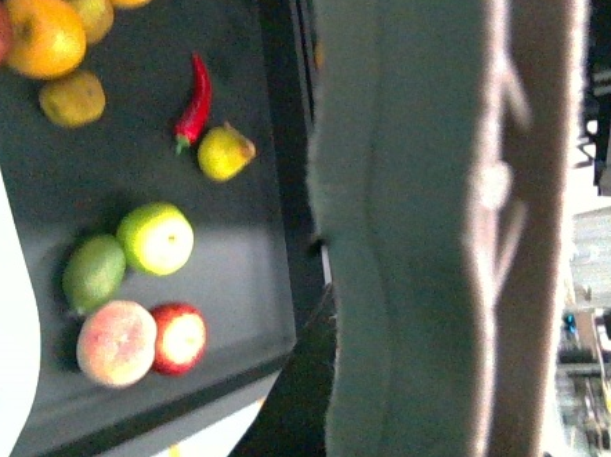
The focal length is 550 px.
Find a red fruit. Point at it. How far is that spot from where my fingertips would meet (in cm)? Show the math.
Where the fingertips would meet: pixel (359, 300), depth: about 10.2 cm
Red fruit: pixel (181, 332), depth: about 59.9 cm
Forward = object depth - fingertip depth = 59.9 - 10.2 = 49.7 cm
Right of the fingertips: about -15.0 cm
Down from the fingertips: about 14.0 cm
Straight-line distance = sqrt(forward^2 + right^2 + down^2) = sqrt(49.7^2 + (-15.0)^2 + 14.0^2) = 53.8 cm
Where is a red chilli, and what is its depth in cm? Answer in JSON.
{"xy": [188, 130], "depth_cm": 71.8}
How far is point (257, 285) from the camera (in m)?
0.856
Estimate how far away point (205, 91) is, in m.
0.767
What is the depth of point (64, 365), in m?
0.530
